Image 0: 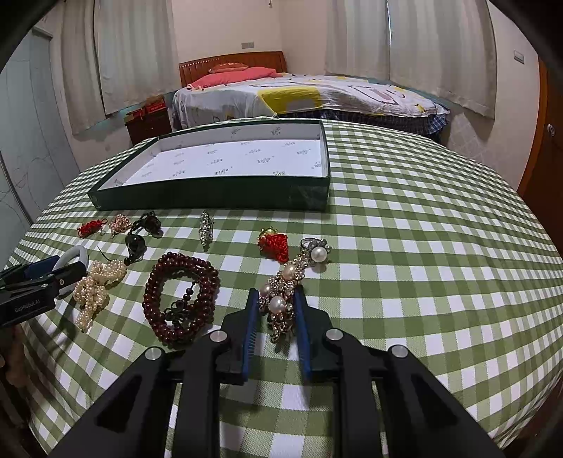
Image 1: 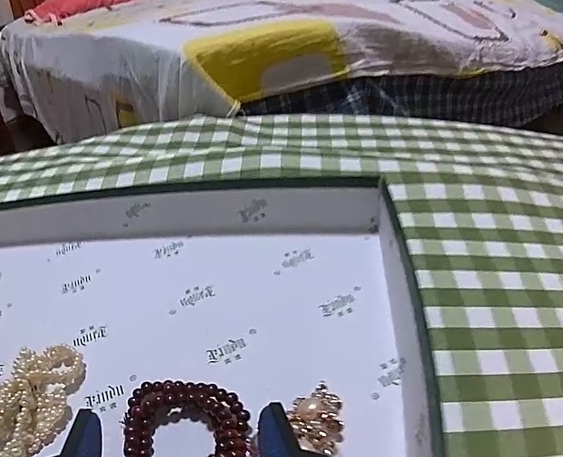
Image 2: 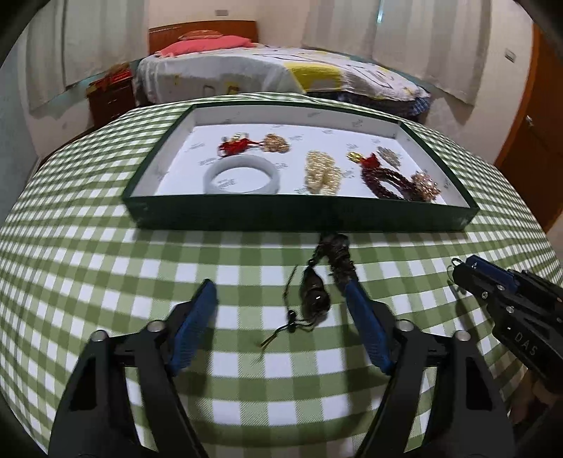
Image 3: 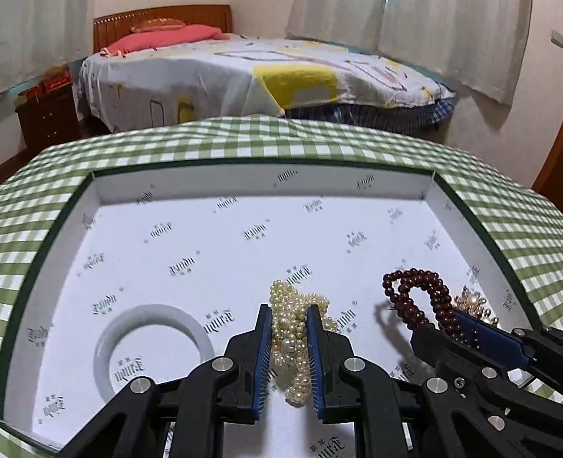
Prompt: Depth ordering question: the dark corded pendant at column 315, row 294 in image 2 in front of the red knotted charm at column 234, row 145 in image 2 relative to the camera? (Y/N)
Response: Y.

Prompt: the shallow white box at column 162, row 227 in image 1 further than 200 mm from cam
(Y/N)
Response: Y.

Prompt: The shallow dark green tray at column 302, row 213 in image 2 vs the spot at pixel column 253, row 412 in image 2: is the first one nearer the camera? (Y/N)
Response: N.

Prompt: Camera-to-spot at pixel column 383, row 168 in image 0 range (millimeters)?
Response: 257 mm.

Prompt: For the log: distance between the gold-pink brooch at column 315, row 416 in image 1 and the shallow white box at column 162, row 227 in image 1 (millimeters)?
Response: 169 mm.

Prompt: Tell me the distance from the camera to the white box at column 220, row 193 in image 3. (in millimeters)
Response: 223 mm.

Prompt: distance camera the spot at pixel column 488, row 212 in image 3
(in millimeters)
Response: 265 mm.

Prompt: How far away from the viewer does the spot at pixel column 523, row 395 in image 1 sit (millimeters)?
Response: 173 mm.

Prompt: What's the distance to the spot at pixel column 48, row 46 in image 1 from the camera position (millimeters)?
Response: 1028 mm.

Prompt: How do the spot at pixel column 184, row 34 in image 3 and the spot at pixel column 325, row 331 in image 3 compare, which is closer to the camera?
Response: The spot at pixel column 325, row 331 in image 3.

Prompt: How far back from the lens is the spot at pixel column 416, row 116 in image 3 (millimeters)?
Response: 970 mm.

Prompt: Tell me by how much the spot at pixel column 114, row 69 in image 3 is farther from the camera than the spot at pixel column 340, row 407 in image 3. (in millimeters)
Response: 806 mm.

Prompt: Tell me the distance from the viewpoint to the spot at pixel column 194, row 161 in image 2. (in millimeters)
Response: 214 mm.

